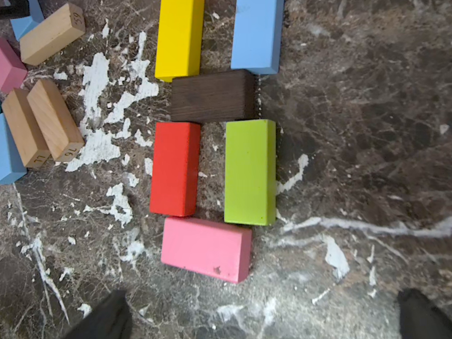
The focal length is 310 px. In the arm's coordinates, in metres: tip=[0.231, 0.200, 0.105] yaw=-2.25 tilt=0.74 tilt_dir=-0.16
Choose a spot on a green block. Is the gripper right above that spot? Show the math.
Green block: at (249, 190)
Where the gripper would land: (331, 251)
Gap right in the image ≈ -0.046 m
Gap up in the image ≈ 0.033 m
Image right, in the arm's axes = (cos(yaw), sin(yaw)) = (cos(-2.25), sin(-2.25)) = (-0.628, -0.778)
Image up, in the arm's axes = (-sin(yaw), cos(yaw)) = (0.778, -0.628)
Move = gap right × image right + gap up × image up = -0.046 × (-0.628, -0.778) + 0.033 × (0.778, -0.628) = (0.055, 0.015) m
New position = tip + move = (0.231, 0.200) + (0.055, 0.015) = (0.286, 0.215) m
Distance to move = √(0.055² + 0.015²) = 0.057 m
Lined up (within 0.02 m)? 0.057 ≥ 0.02, so no
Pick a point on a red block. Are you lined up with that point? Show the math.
Red block: at (176, 144)
Where the gripper would land: (331, 251)
Gap right in the image ≈ -0.102 m
Gap up in the image ≈ 0.061 m
Image right, in the arm's axes = (cos(yaw), sin(yaw)) = (cos(-2.25), sin(-2.25)) = (-0.628, -0.778)
Image up, in the arm's axes = (-sin(yaw), cos(yaw)) = (0.778, -0.628)
Move = gap right × image right + gap up × image up = -0.102 × (-0.628, -0.778) + 0.061 × (0.778, -0.628) = (0.112, 0.041) m
New position = tip + move = (0.231, 0.200) + (0.112, 0.041) = (0.343, 0.241) m
Distance to move = √(0.112² + 0.041²) = 0.119 m
Lined up (within 0.02 m)? 0.119 ≥ 0.02, so no
